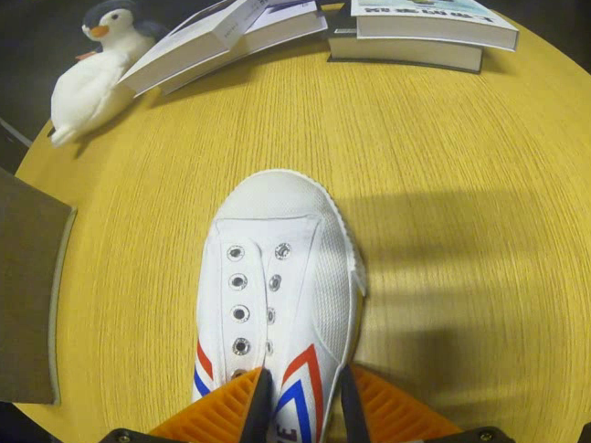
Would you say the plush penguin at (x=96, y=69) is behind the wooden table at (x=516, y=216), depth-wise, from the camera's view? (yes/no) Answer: Yes.
